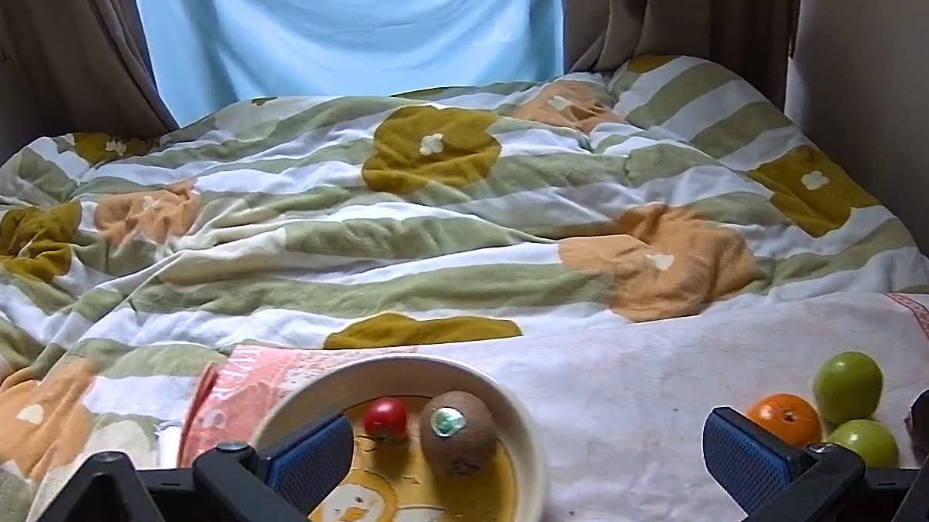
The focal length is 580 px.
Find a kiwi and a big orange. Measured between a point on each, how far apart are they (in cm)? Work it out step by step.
Kiwi: pixel (457, 424), depth ≈ 34.6 cm
Big orange: pixel (791, 417), depth ≈ 34.0 cm
Gap in the image plane ≈ 21.4 cm
Depth gap = 34.6 − 34.0 = 0.6 cm
Distance = √(gap in the image plane² + depth gap²) = √(21.4² + 0.6²) = 21.4 cm
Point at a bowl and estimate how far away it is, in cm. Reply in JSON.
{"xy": [405, 518], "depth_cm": 33.8}
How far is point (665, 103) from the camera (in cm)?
116.1
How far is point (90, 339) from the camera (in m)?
0.729
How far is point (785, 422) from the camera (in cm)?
33.7
